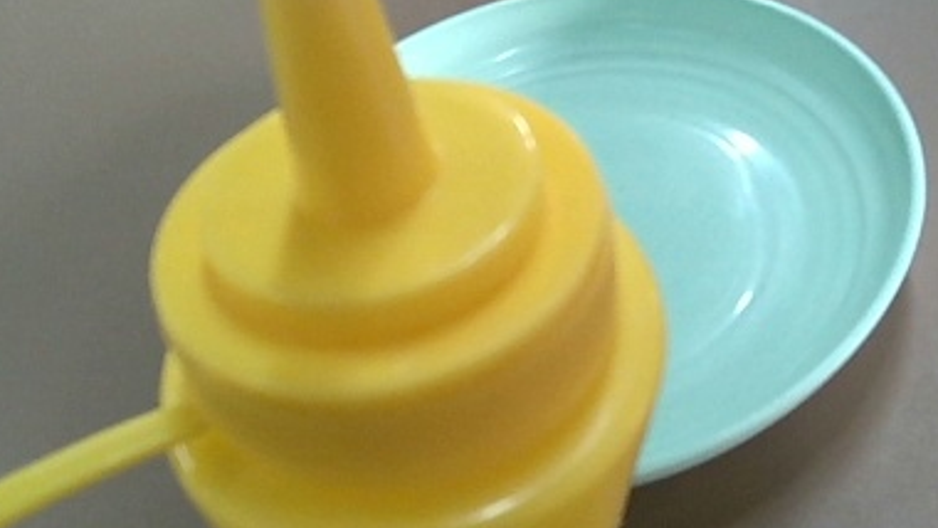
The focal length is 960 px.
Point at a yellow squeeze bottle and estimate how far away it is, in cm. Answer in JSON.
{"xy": [408, 302], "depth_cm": 6.3}
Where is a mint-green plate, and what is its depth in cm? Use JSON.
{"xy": [754, 146], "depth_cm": 29.4}
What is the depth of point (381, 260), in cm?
6.5
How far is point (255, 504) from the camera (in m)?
0.071
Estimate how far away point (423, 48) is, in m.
0.330
